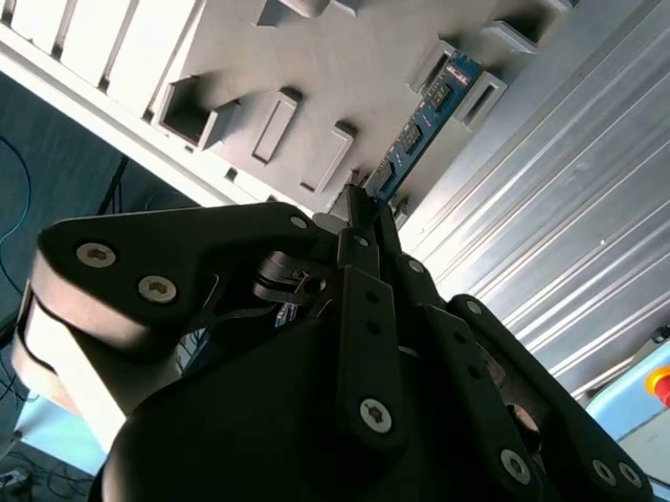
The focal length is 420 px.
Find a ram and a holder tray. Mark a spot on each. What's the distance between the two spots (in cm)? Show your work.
Ram: pixel (425, 124), depth ≈ 14.9 cm
Holder tray: pixel (313, 64), depth ≈ 29.2 cm
Gap across the image ≈ 9.7 cm
Depth gap = 29.2 − 14.9 = 14.3 cm
Straight-line distance = √(gap across the image² + depth gap²) = √(9.7² + 14.3²) = 17.3 cm
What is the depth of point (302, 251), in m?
0.12
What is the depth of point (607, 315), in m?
0.37
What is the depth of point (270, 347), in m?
0.08
